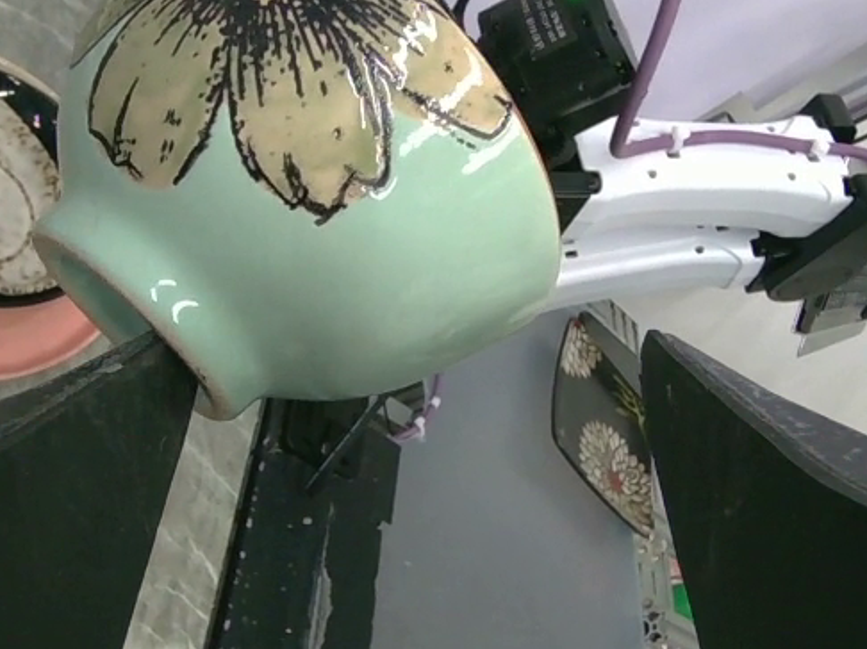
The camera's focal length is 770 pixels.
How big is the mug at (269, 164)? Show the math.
True span ≈ 9.5 cm
Edges: (94, 17), (485, 345)
Apparent span = √((485 − 94)² + (345 − 17)²) = 510 px
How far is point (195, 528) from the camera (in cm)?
45.9
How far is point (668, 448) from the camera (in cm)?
13.1
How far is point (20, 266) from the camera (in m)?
0.42
